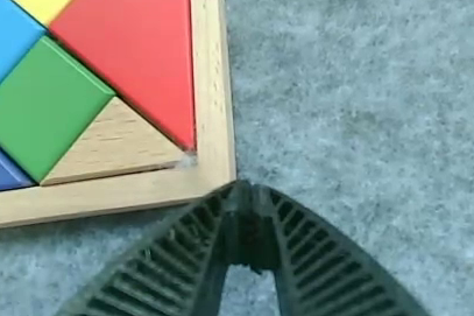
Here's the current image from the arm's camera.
How far off is the pale wood triangle at x=115, y=142 from the green square at x=41, y=107 in cm? No need to be exact. Answer in JSON.
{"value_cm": 3}

Looking at the picture, what's the actual width of the green square in cm? No need to be exact. Answer in JSON.
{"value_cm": 3}

How far away does the red triangle at x=139, y=19 sit from the point where this was shot in cm? No need to be exact. Answer in JSON.
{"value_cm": 16}

